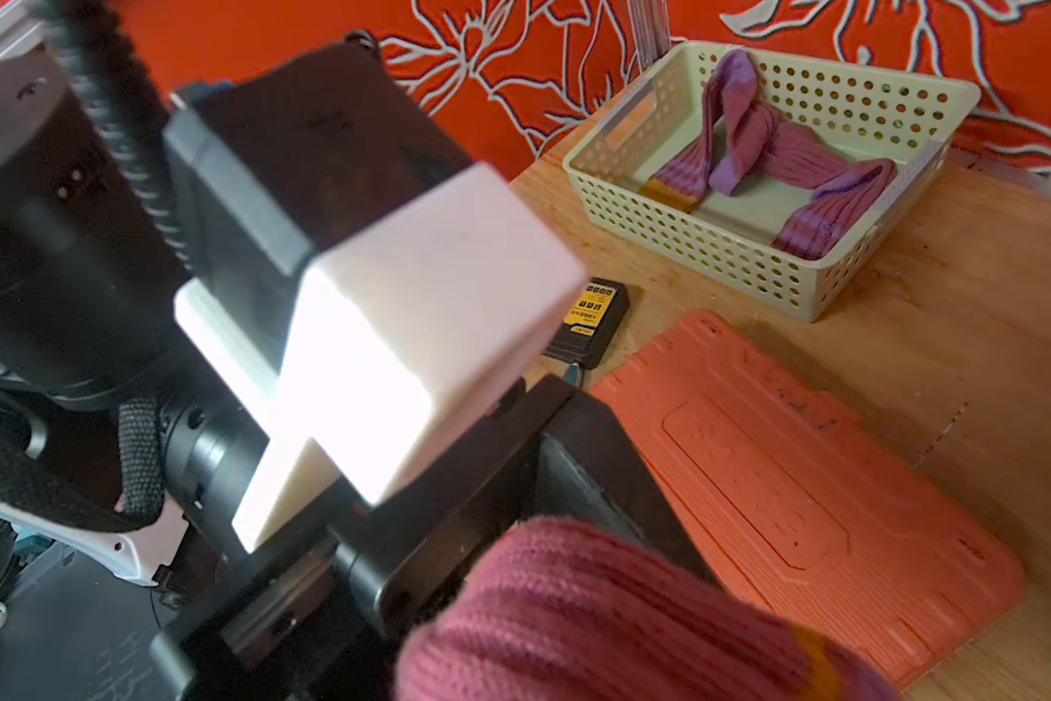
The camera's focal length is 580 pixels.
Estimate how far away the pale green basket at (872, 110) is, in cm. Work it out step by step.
Physical span ≈ 23.4 cm
Opposite edges: (704, 274), (804, 57)
Apparent span = √((804 - 704)² + (274 - 57)²) = 239 px
Distance from the camera = focal length × physical span / apparent span = 580 × 23.4 / 239 = 56.8 cm
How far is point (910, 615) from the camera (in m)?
0.331
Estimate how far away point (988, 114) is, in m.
0.523
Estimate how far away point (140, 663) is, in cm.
61.5
